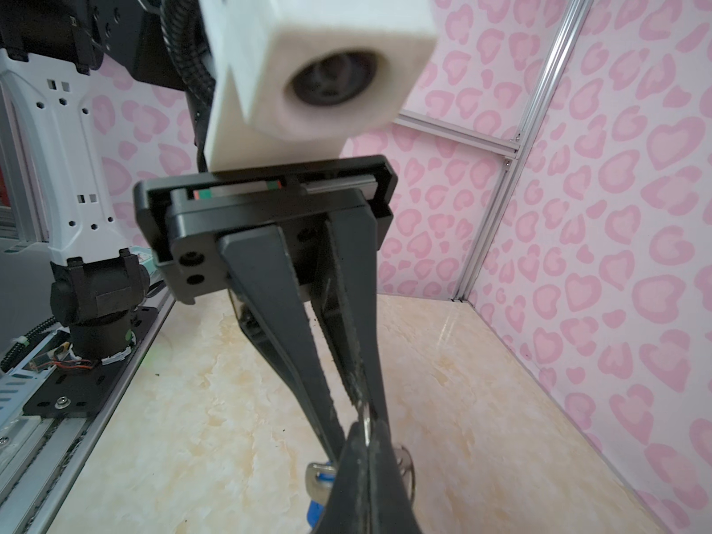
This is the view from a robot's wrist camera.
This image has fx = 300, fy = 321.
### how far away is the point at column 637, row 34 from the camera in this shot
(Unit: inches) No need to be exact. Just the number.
21

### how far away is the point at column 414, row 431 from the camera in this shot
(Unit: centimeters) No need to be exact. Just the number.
44

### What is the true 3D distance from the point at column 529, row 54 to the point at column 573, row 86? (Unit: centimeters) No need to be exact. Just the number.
12

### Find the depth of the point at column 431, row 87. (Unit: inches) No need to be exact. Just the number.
26

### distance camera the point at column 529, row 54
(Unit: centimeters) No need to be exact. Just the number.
67

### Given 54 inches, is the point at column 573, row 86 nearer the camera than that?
Yes

